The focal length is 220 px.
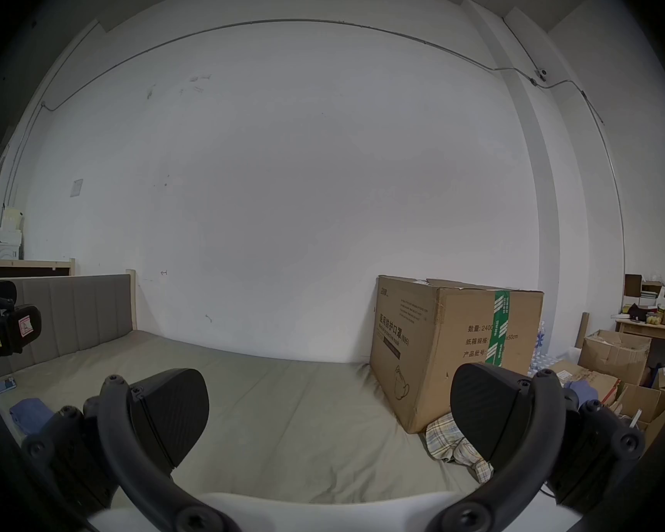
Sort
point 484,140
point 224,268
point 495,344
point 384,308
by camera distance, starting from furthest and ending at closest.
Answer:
point 484,140 → point 224,268 → point 384,308 → point 495,344

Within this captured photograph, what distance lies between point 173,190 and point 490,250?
2064 millimetres

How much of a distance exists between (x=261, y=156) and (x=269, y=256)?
58.1cm

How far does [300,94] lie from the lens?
1.113 metres

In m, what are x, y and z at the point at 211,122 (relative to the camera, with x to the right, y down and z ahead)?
(-0.782, -0.917, 1.072)

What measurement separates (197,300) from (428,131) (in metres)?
1.759

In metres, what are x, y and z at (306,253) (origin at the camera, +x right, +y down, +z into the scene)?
(-0.137, -0.063, 1.136)

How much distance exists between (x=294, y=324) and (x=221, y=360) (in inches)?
17.04

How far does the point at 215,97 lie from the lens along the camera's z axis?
106.7 centimetres

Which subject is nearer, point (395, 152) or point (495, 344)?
point (495, 344)

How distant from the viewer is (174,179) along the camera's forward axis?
1061mm

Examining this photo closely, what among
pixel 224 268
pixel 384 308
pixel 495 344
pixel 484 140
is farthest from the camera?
pixel 484 140

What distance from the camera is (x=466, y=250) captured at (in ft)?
3.939

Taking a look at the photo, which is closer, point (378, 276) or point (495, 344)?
point (495, 344)

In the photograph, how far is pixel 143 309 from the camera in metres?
1.048

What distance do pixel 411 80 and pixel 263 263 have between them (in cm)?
164.2

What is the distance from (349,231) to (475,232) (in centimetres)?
82.6

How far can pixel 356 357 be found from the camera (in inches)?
45.83

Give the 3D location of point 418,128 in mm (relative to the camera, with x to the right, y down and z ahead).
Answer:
(557, -887, 1161)

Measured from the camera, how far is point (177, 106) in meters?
1.040

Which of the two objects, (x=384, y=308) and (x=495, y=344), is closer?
(x=495, y=344)

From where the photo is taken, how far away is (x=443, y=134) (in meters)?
1.171

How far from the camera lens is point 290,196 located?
1.124 meters
